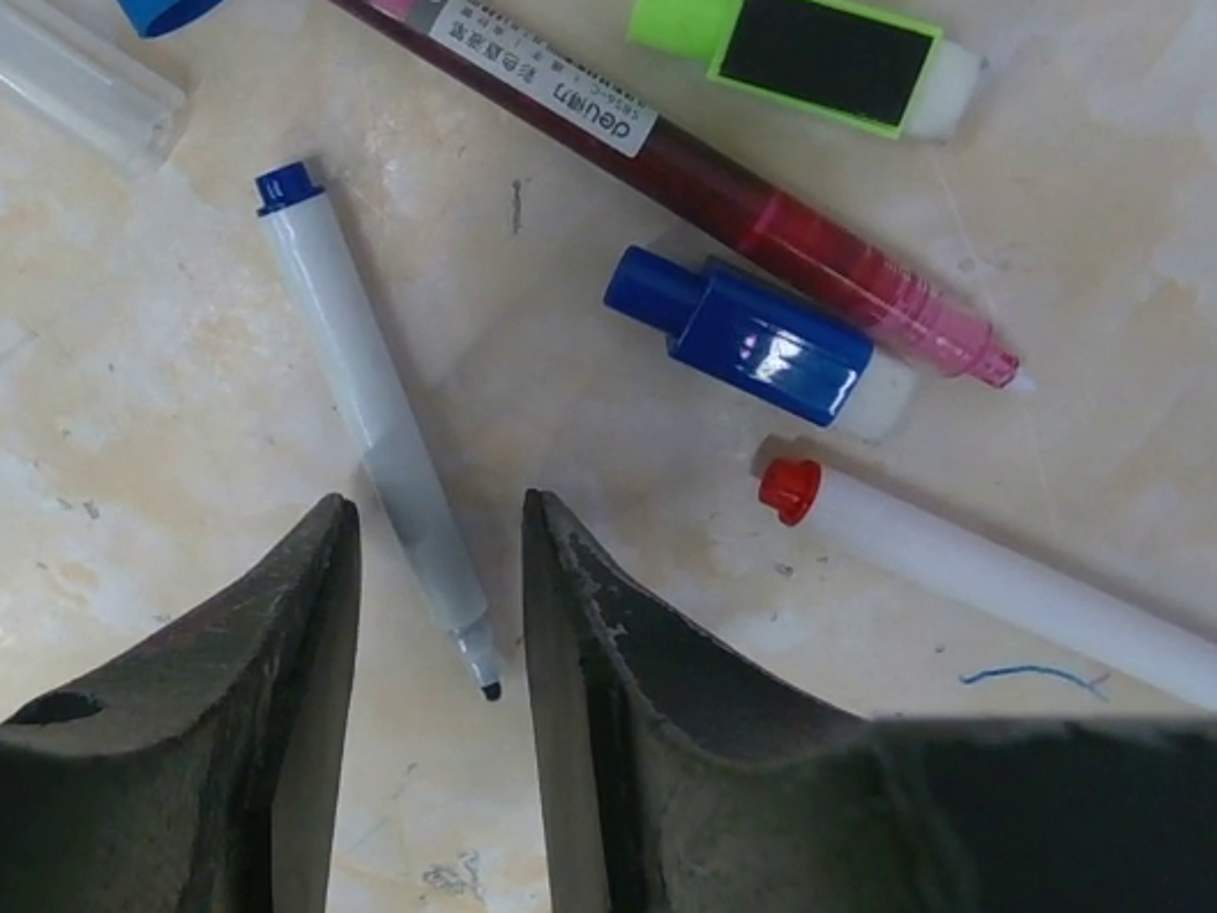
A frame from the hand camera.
[INFO] the slim white pen near (x=298, y=220) → the blue cap near (x=754, y=337) length: 6.3 centimetres
[INFO] the blue cap near (x=754, y=337) real width: 1.3 centimetres
[INFO] the blue cap near (x=754, y=337) span: 3.4 centimetres
